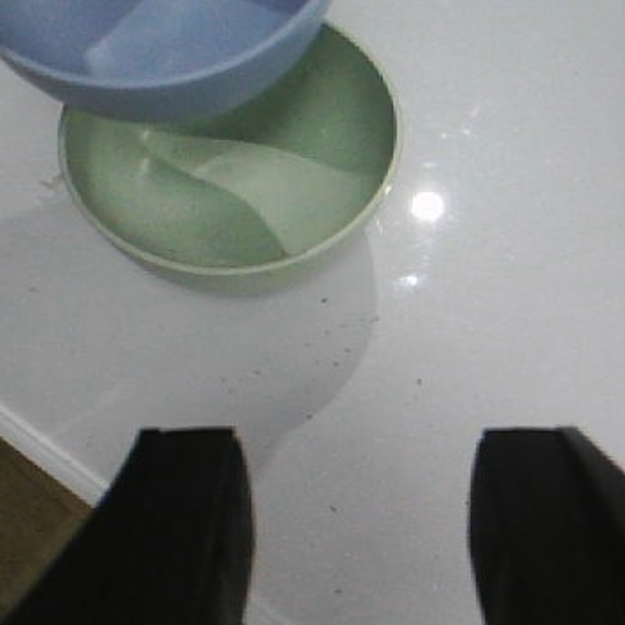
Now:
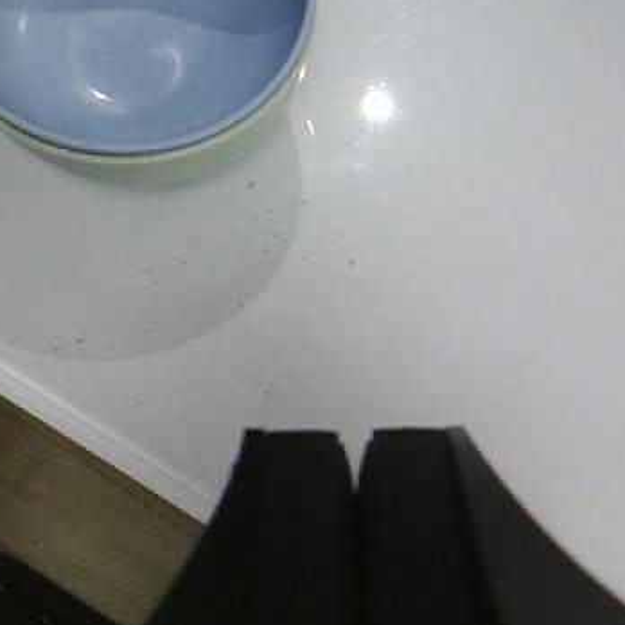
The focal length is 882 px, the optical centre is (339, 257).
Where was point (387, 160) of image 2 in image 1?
[455, 284]
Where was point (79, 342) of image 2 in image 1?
hidden
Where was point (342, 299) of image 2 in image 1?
[408, 417]
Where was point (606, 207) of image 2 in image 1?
out of view
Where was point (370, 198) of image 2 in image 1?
[439, 320]
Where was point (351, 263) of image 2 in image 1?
[418, 382]
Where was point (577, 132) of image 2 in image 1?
out of view
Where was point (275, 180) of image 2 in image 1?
[348, 298]
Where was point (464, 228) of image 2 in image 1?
[529, 355]
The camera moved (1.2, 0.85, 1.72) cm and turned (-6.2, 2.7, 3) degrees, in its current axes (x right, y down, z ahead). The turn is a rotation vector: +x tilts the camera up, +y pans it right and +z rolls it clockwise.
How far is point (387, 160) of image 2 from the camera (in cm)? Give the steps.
Match in image 1: (455, 284)
Lens distortion: small
Corrected for the turn = (455, 284) rotated by (6.2, -2.7, -3) degrees = (412, 184)
Parallax in x = 412 - 387 = 25 px
Pixels from centre = 412 - 339 = 73 px
Depth = (focal length × move right - pixels from centre × move ahead) / parallax = (882 × 1.2 - 73 × 1.72) / 25 = (1058.4 - 125.56) / 25 = 932.84 / 25 = 37.3 cm
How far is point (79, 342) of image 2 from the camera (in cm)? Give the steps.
Match in image 1: hidden, so can't triangulate
Depth by eye ≈ 33.4 cm
